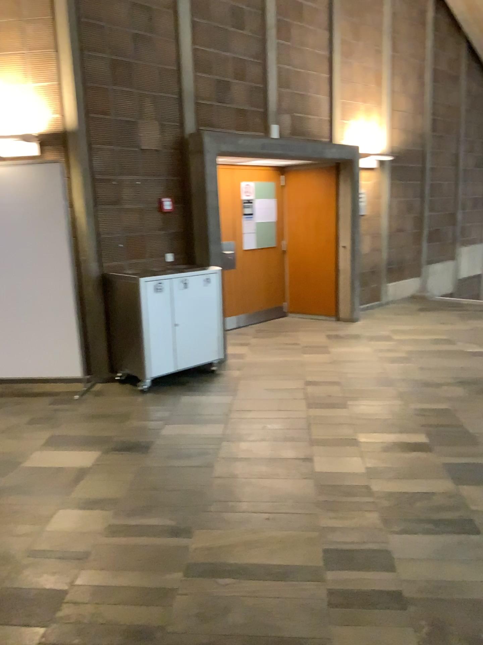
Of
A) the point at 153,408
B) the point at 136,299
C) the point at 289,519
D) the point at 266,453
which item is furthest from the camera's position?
the point at 136,299

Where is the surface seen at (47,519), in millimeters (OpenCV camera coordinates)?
(-992, 1009, 2734)

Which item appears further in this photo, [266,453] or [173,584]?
[266,453]

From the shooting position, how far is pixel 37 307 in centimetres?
459

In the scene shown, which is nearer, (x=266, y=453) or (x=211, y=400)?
(x=266, y=453)

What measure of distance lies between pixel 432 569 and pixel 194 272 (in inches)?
132

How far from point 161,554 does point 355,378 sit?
283 cm

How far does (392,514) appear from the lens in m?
2.68

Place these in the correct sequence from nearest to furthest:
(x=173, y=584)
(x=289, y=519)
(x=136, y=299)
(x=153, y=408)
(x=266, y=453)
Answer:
(x=173, y=584), (x=289, y=519), (x=266, y=453), (x=153, y=408), (x=136, y=299)

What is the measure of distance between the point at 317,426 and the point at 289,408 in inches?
15.7

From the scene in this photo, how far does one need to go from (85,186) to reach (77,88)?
810 mm

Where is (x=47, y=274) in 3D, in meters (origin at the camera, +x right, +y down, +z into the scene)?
(-1.64, -0.39, 4.53)

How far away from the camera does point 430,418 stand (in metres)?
3.86

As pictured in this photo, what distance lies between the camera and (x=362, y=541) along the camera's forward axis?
247 centimetres

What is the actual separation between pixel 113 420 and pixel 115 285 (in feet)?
4.22

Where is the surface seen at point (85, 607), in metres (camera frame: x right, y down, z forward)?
(-0.62, 1.14, 2.13)

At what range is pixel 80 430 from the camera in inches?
151

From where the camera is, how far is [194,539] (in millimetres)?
2537

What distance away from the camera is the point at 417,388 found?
4.50 m

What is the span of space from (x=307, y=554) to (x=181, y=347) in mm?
2799

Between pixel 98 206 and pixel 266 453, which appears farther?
pixel 98 206

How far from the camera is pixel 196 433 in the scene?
376 cm

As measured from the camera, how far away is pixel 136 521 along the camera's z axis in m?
2.70
